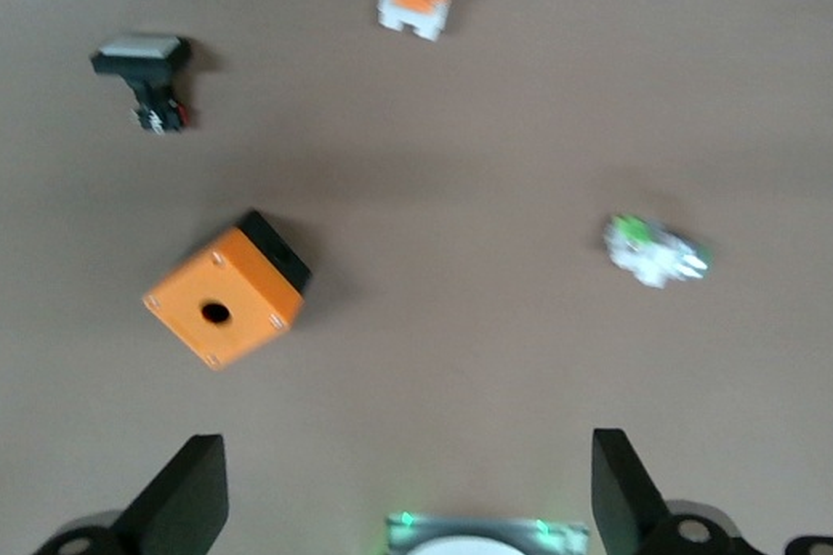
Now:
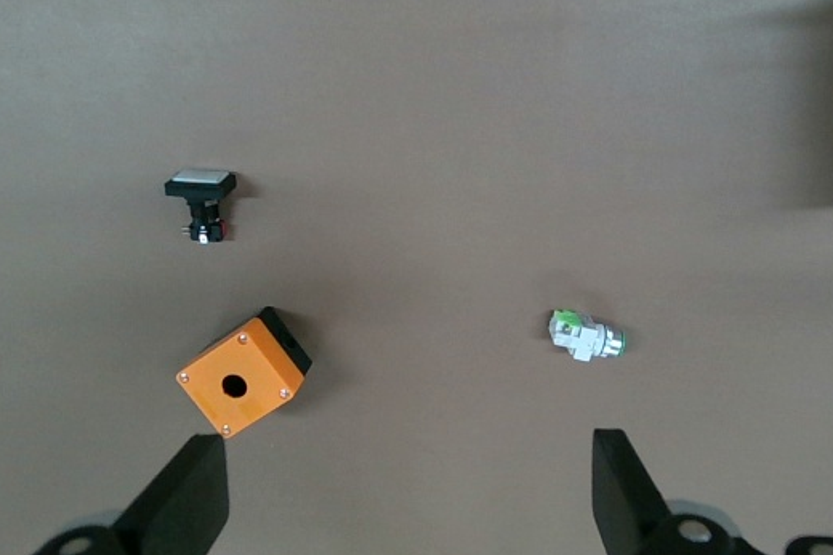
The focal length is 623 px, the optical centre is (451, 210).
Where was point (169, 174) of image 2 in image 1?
[96, 41]
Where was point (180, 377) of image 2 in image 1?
[149, 304]
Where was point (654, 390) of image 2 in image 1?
[732, 309]
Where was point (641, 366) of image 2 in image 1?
[720, 282]
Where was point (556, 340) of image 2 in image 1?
[616, 258]
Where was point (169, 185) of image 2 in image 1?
[97, 60]
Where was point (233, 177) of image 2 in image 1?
[185, 46]
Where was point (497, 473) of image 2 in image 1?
[534, 393]
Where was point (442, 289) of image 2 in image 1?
[472, 189]
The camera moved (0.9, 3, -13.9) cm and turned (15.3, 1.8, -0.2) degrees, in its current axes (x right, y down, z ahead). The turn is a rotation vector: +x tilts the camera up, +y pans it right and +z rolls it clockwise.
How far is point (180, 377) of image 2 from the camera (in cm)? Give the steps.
In image 1: (149, 304)
Lens distortion: small
Without the rotation = (149, 304) rotated by (-15.3, -1.8, 0.2) degrees = (98, 488)
Parallax in y = 488 - 377 = 111 px
Pixels from centre = 488 - 210 = 278 px
Depth = (focal length × move down - pixels from centre × move ahead) / parallax = (623 × 3 - 278 × (-13.9)) / 111 = (1869 - (-3864.2)) / 111 = 5733.2 / 111 = 51.7 cm
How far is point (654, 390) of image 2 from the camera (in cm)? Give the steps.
In image 1: (732, 309)
Lens distortion: small
Without the rotation = (732, 309) rotated by (-15.3, -1.8, 0.2) degrees = (730, 490)
Parallax in y = 490 - 390 = 100 px
Pixels from centre = 490 - 210 = 280 px
Depth = (focal length × move down - pixels from centre × move ahead) / parallax = (623 × 3 - 280 × (-13.9)) / 100 = (1869 - (-3892)) / 100 = 5761 / 100 = 57.6 cm
